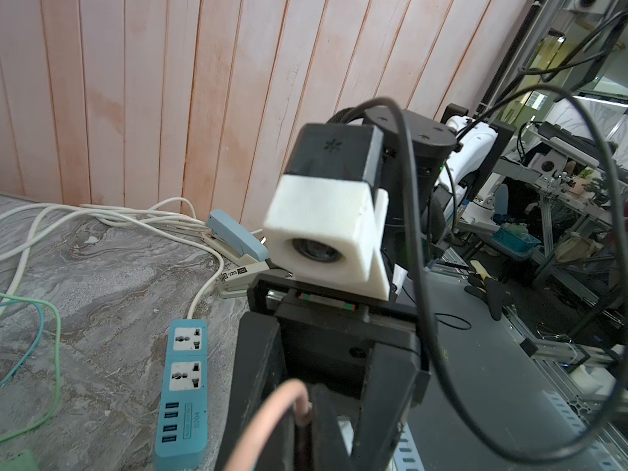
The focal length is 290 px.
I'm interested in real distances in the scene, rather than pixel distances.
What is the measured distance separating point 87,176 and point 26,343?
0.353 m

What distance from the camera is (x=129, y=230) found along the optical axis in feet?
1.763

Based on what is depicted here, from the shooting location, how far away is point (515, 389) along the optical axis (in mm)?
539

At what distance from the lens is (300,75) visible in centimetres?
53.8

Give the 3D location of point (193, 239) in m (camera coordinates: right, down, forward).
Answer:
(-0.247, 0.007, 0.574)

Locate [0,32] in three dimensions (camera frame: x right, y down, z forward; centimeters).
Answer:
(-49.8, -30.3, 43.6)

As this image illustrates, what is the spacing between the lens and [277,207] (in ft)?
0.310

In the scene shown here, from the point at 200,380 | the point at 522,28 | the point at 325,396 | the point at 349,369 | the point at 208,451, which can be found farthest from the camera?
the point at 522,28

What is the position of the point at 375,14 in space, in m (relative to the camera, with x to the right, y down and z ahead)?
(0.106, -0.364, 0.510)

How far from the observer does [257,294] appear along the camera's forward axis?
161 mm

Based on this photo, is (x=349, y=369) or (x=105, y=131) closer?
(x=349, y=369)

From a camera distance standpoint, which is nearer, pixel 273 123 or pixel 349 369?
pixel 349 369

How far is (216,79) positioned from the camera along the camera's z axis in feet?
1.704

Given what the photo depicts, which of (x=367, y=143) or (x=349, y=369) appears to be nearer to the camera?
(x=367, y=143)

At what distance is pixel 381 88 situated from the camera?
573 mm

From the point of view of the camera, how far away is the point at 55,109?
0.499m

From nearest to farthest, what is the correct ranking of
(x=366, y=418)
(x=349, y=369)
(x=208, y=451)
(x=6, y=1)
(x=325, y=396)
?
(x=325, y=396) < (x=366, y=418) < (x=349, y=369) < (x=208, y=451) < (x=6, y=1)

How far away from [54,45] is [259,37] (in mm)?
336

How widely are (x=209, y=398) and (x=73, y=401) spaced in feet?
0.460

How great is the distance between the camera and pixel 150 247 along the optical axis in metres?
0.520

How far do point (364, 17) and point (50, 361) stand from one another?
65.8 cm

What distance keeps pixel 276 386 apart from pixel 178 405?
0.235 m

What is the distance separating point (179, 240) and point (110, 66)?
0.998ft
